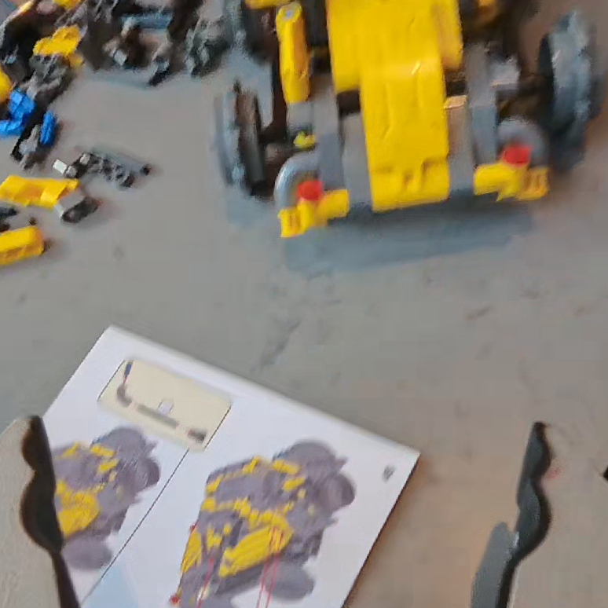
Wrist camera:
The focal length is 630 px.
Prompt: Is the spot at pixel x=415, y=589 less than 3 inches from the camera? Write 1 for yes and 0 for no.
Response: 0

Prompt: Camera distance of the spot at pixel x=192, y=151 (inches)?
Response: 11.4 inches

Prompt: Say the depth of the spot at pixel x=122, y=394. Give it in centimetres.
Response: 22.2 centimetres

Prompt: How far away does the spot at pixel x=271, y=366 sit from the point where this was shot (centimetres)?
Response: 21.9 centimetres

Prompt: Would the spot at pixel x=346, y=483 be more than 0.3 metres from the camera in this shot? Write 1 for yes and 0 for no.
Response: 0

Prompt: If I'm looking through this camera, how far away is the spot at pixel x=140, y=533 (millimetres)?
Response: 188 millimetres

